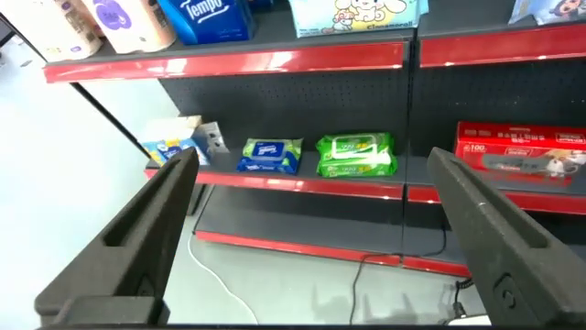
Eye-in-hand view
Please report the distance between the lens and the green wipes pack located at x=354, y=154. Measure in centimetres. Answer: About 77.4 centimetres.
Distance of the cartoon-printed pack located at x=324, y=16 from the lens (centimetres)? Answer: About 49.9 centimetres.
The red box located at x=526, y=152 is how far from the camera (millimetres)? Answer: About 648 millimetres.
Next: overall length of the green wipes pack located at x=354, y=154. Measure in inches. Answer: About 6.9 inches.
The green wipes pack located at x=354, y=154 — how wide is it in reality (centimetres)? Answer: About 11.1 centimetres.
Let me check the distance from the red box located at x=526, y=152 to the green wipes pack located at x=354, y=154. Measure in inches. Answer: About 14.3 inches.
